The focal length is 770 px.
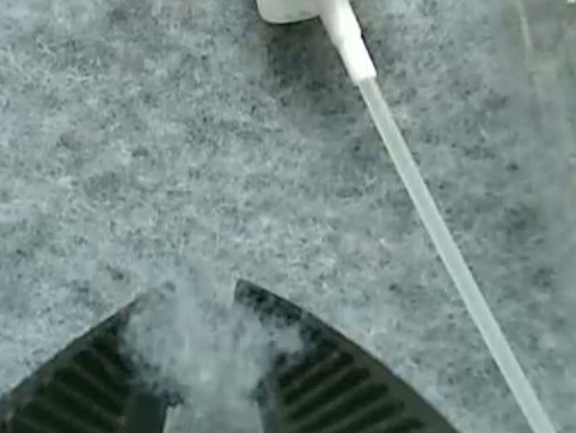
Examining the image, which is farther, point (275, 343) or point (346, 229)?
point (346, 229)

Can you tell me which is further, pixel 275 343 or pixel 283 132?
pixel 283 132

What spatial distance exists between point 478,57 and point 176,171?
0.059 m

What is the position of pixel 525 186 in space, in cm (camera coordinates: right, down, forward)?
(4.2, -0.5, 14.1)

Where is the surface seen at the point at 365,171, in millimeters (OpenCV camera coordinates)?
(14, -8, 140)

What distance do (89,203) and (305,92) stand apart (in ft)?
0.146

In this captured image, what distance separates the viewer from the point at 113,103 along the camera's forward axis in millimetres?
139

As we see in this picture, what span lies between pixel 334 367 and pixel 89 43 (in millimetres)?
74

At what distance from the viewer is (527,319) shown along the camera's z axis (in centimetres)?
14.0

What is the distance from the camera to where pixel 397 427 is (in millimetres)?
100

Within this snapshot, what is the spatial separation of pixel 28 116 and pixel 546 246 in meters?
0.096

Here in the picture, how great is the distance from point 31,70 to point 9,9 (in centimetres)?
1.3

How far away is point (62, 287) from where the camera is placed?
137 mm

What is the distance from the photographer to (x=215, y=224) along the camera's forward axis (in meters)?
0.139

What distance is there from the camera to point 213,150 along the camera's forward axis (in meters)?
0.139

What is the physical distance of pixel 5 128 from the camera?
13.8 centimetres

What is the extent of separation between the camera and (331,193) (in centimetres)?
14.0

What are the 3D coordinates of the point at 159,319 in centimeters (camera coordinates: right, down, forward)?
(-2.0, 1.6, 12.1)

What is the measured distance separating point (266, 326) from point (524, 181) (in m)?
0.055

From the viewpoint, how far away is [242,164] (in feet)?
0.457

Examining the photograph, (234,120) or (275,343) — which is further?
(234,120)
